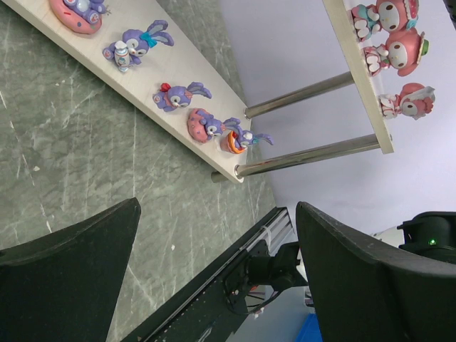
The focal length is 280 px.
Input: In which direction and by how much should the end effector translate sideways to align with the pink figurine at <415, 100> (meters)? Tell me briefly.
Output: 0.24 metres to the right.
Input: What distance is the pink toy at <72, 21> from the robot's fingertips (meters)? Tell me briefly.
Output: 0.31 metres, roughly.
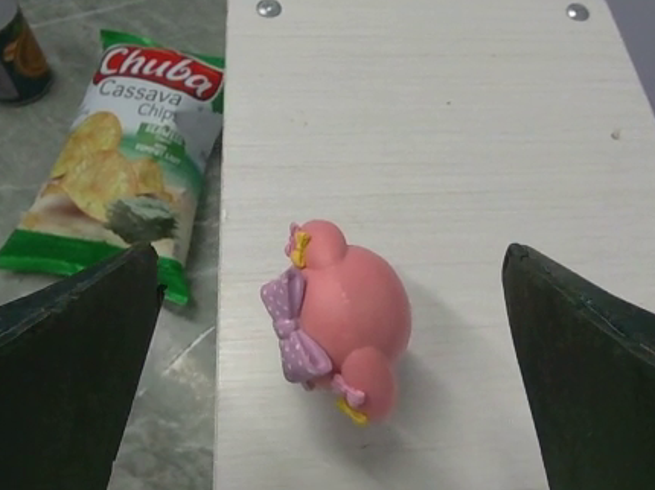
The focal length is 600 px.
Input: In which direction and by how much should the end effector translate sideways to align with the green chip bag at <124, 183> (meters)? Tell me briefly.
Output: 0.20 metres to the left.
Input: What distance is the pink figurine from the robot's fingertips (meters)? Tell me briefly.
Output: 0.02 metres, roughly.
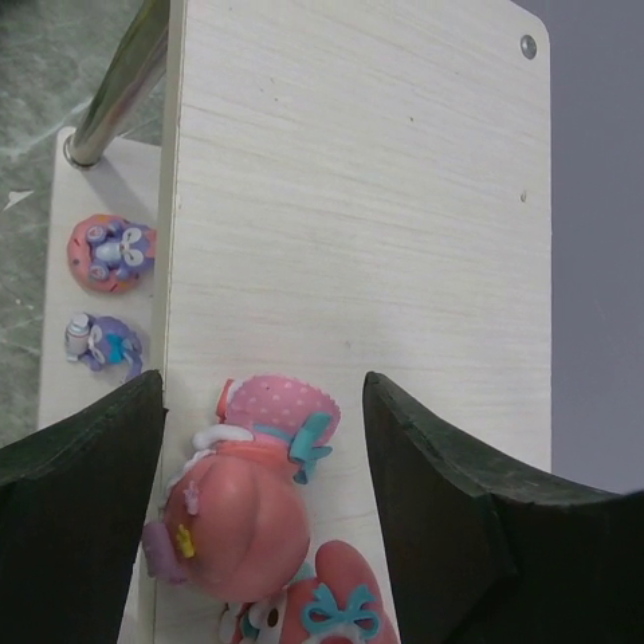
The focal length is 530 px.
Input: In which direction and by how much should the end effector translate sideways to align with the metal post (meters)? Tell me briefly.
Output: 0.07 metres to the left.
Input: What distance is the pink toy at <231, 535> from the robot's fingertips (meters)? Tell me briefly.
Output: 0.04 metres, roughly.
